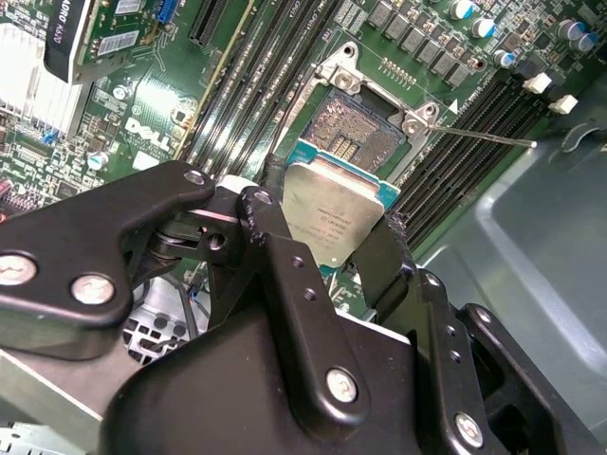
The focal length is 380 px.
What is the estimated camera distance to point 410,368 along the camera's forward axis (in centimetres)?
8.4

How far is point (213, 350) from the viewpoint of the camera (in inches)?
2.48

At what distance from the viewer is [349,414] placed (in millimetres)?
56

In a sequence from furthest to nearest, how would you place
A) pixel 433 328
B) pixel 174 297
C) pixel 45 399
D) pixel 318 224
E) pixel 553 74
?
pixel 174 297 → pixel 553 74 → pixel 318 224 → pixel 433 328 → pixel 45 399

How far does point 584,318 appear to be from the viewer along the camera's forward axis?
15.0 cm

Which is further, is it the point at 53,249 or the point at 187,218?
the point at 187,218

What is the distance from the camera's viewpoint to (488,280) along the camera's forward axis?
0.202 metres

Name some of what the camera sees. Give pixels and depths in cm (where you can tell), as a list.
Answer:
- thin locking lever (484, 136)
- cpu (332, 213): 14.7 cm

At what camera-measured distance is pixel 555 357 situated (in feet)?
0.499

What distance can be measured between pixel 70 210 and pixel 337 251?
4.23 inches

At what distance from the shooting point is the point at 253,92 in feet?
0.659

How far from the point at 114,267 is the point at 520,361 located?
0.325 ft

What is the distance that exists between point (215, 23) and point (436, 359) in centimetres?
17.7

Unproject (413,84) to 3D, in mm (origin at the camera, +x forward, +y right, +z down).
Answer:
(200, 59, -75)

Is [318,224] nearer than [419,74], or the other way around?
[318,224]

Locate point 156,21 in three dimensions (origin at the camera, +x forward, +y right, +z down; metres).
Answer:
(0.177, -0.069, -0.097)

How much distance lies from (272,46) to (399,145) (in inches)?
3.48

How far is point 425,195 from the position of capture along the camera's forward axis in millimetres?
231
